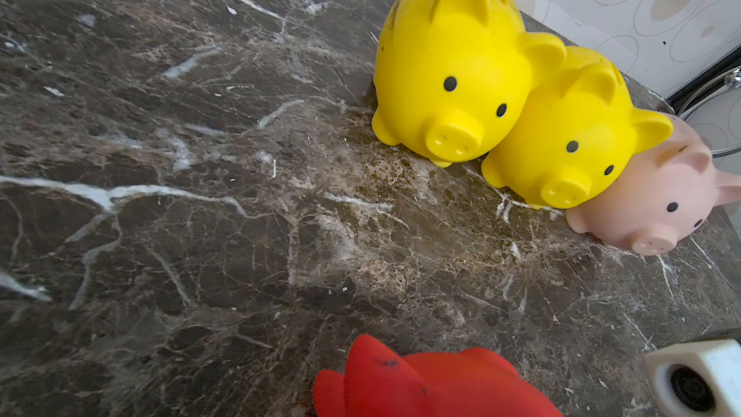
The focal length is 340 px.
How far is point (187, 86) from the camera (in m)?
0.200
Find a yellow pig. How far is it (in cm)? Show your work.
Position in the image: (461, 63)
Opposite edges: (386, 18), (515, 121)
Size in pixels = √((515 − 386)² + (121 − 18)²) = 165 px
Physical size ≈ 10.0 cm
Depth = focal length × physical size ÷ size in pixels = 340 × 10.0 ÷ 165 = 20.6 cm
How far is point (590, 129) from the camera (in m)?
0.228
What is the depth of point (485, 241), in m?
0.270
